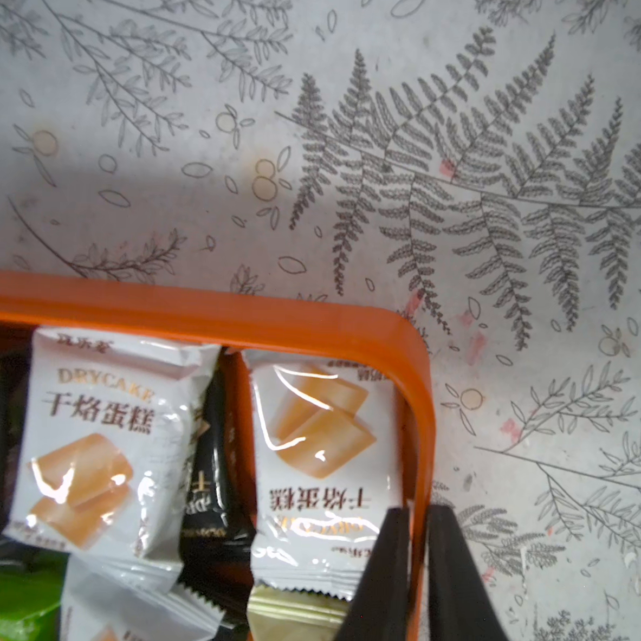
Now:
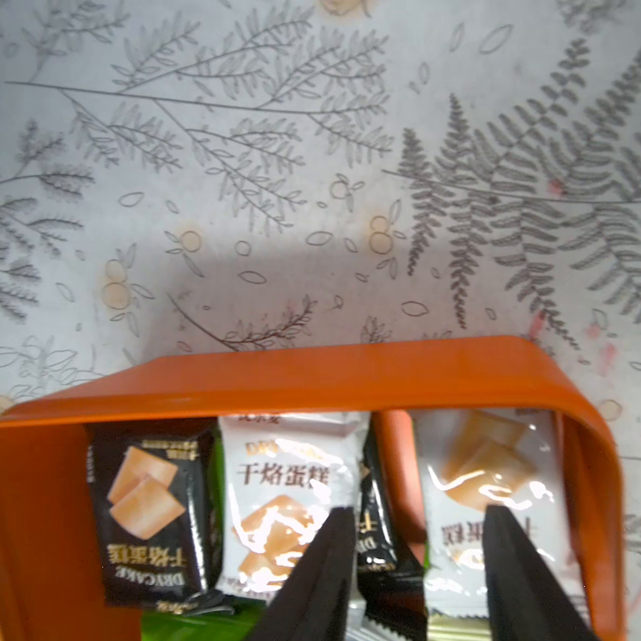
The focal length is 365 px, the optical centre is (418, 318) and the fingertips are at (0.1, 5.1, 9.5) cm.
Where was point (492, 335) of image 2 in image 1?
[368, 306]
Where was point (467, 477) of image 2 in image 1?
[303, 439]
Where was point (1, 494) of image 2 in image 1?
out of view
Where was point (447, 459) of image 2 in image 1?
[283, 417]
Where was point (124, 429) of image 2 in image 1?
out of view
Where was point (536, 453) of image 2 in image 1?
[376, 424]
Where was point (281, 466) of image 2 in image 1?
[99, 401]
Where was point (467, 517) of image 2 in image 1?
[299, 482]
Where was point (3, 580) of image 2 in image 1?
out of view
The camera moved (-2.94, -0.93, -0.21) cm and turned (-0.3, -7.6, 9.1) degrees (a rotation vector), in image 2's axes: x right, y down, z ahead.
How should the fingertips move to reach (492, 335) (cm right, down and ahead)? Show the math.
In image 1: (368, 306)
Lens distortion: small
With the camera's turn undone = (368, 306) rotated by (0.3, 7.6, -9.1) degrees = (415, 308)
Shift in x = 415 - 492 = -77 px
Pixels from centre = 415 - 418 = -3 px
Depth = (focal length · move right - pixels from centre · move ahead) / shift = (365 · (-2.94) - (-3) · (-0.21)) / (-77) = (-1073.1 - 0.63) / (-77) = -1073.73 / (-77) = 13.9 cm
Right of the camera = (x - centre x) · depth / focal length = (492 - 418) · 13.9 / 365 = 2.8 cm
Down from the camera = (y - centre y) · depth / focal length = (335 - 318) · 13.9 / 365 = 0.6 cm
Offset = (right, down, depth) - fingertips = (2.8, 0.6, 13.9) - (0.1, 5.1, 9.5) = (2.7, -4.5, 4.4) cm
Between the fingers? no
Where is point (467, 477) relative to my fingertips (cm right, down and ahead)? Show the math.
In image 1: (303, 439)
Lens distortion: small
With the camera's turn undone = (303, 439) rotated by (0.3, 7.6, -9.1) degrees = (374, 446)
Shift in x = 374 - 467 = -93 px
Pixels from centre = 374 - 418 = -44 px
Depth = (focal length · move right - pixels from centre · move ahead) / shift = (365 · (-2.94) - (-44) · (-0.21)) / (-93) = (-1073.1 - 9.24) / (-93) = -1082.34 / (-93) = 11.6 cm
Right of the camera ≈ 1.6 cm
Down from the camera ≈ 4.7 cm
Offset = (right, down, depth) - fingertips = (1.6, 4.7, 11.6) - (0.1, 5.1, 9.5) = (1.5, -0.4, 2.1) cm
Between the fingers? no
